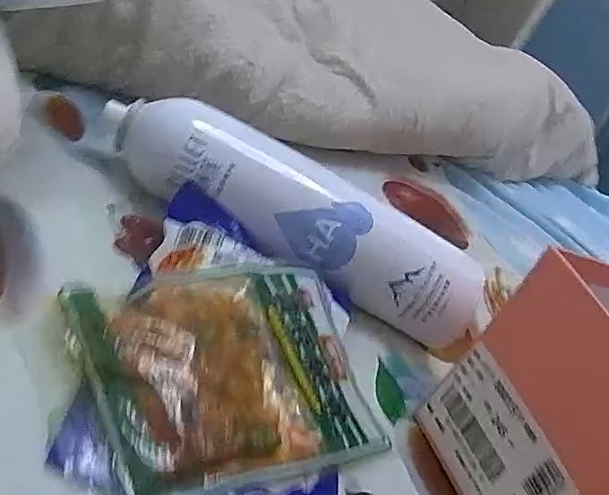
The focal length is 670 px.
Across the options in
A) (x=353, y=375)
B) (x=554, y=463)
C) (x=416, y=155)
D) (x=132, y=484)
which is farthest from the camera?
(x=416, y=155)

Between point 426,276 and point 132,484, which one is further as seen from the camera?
point 426,276

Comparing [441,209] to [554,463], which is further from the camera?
[441,209]

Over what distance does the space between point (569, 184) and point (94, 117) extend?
0.75m

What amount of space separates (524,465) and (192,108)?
0.24 m

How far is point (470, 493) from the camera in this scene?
0.30 meters

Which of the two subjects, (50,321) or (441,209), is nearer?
(50,321)

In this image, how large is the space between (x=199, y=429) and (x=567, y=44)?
75.01 inches

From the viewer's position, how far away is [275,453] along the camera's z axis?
0.828 ft

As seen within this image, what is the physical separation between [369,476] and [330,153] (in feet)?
1.00

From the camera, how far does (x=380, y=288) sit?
0.36m

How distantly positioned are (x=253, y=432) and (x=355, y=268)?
0.13 metres

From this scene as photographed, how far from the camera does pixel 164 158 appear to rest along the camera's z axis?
34.1 cm

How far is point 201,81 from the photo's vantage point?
0.44m

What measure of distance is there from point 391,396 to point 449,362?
0.07m

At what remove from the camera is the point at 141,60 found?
1.370 ft

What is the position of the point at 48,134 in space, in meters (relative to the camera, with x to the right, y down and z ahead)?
(-0.143, -0.068, 0.361)

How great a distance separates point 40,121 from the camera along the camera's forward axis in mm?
370

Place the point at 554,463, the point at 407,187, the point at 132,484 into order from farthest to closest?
the point at 407,187 > the point at 554,463 > the point at 132,484

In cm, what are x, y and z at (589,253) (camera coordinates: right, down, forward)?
(34.5, -0.3, 75.4)

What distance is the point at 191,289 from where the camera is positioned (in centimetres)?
28.0

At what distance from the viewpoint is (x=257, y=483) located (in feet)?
0.79

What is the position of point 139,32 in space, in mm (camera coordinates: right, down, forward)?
(-99, -140, 408)
